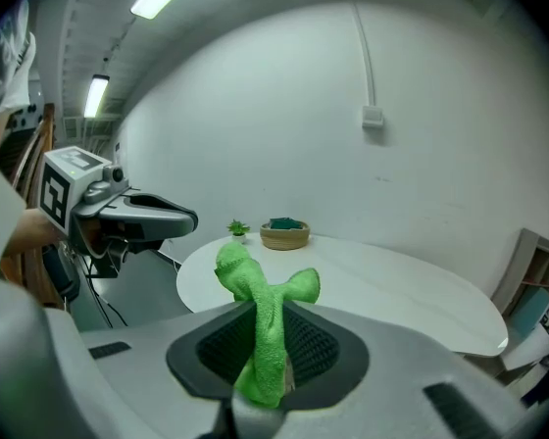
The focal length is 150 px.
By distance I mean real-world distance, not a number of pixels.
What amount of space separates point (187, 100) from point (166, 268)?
179.1cm

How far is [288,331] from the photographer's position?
0.292 ft

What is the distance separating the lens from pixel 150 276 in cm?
129.6

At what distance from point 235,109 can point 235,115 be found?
40 millimetres

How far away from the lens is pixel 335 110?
58.0 cm

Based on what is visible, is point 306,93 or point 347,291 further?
point 306,93

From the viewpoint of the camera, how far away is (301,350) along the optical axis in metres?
0.072

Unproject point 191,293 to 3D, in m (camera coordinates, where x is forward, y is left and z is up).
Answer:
(0.338, 0.224, -0.199)

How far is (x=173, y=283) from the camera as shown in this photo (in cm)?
126.2

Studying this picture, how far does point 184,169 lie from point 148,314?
1274 millimetres

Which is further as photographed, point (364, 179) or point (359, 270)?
point (364, 179)

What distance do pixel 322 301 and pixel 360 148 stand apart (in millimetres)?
642

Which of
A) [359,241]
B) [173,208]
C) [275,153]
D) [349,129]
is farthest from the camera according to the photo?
[275,153]

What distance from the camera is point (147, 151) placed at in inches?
52.46

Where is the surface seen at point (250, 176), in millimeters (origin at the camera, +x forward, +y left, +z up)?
(850, 141, 253)

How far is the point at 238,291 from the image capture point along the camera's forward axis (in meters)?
0.115

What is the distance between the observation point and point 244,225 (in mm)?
654

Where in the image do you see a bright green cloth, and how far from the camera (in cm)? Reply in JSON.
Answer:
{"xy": [266, 310], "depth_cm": 9.7}
